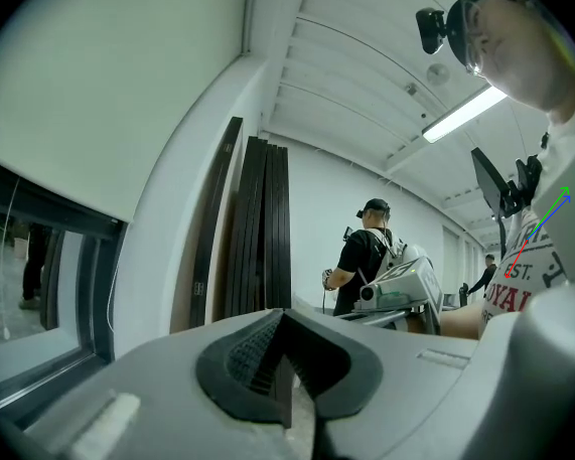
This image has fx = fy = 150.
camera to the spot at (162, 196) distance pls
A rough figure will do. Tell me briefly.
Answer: Roughly 0.4 m from the viewpoint.
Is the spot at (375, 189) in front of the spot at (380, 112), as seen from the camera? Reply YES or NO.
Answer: NO.
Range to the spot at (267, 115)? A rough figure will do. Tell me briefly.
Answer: 1.6 m from the camera.
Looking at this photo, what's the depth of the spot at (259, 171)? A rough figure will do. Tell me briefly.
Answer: Estimated at 0.7 m.
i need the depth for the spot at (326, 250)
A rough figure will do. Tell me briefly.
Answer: The camera is 1.8 m from the spot at (326, 250).
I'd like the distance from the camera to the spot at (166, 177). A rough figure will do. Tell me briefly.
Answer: I'd say 0.4 m.
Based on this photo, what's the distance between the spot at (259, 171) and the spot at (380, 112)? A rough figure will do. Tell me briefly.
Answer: approx 1.8 m
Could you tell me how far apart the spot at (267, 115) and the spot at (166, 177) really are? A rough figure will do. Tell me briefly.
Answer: Straight line: 1.7 m.
